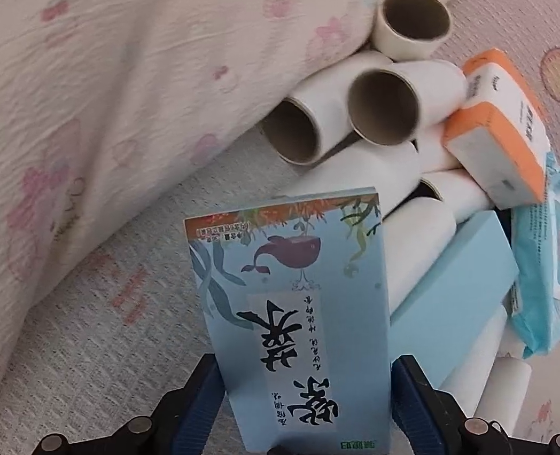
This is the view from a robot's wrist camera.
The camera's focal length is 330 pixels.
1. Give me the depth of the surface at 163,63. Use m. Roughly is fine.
Approx. 0.10 m
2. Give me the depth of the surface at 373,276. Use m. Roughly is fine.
Approx. 0.09 m
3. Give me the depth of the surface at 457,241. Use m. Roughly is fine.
Approx. 0.18 m
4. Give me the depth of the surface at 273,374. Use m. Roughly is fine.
Approx. 0.10 m
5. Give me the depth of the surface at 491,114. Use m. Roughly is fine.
Approx. 0.17 m
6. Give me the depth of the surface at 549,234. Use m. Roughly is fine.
Approx. 0.18 m
